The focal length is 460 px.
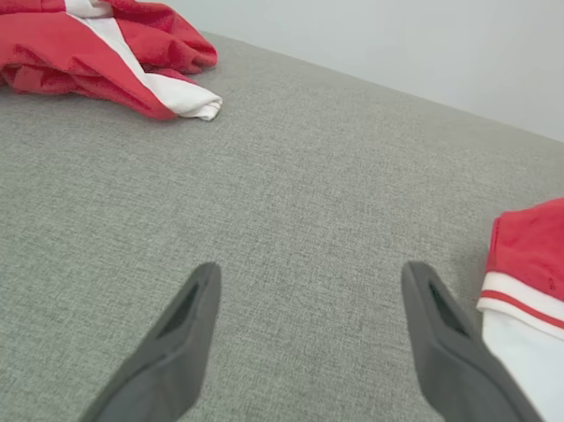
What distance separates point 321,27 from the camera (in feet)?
1.898

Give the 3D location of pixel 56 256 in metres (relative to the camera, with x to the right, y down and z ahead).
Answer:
(-0.092, 0.019, 0.188)

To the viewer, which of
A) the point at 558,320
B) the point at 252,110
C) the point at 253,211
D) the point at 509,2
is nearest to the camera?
the point at 558,320

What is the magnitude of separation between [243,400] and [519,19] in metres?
0.549

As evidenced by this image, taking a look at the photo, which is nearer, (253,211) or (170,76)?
(253,211)

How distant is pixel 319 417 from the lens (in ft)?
0.503

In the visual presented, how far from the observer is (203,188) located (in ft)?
0.754

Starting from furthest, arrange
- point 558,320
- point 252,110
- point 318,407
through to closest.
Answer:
1. point 252,110
2. point 558,320
3. point 318,407

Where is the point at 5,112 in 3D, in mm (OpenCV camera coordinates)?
(-156, -56, 264)

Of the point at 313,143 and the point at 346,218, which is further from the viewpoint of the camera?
the point at 313,143

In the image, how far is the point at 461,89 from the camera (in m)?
0.575

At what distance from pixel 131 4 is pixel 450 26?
1.292 ft

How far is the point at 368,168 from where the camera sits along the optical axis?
0.268 m

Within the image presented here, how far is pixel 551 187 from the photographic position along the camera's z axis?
0.296m

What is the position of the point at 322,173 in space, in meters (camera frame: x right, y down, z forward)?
(0.022, -0.021, 0.256)

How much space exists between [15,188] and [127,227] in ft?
0.192

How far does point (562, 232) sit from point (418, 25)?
16.85 inches

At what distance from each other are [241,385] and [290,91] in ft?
0.782

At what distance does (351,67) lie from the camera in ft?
1.946

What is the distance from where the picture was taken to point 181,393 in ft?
0.267

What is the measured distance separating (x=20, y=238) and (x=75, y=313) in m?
0.048

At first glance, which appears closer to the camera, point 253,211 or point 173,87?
point 253,211

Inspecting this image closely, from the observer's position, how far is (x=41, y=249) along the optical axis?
0.622 feet
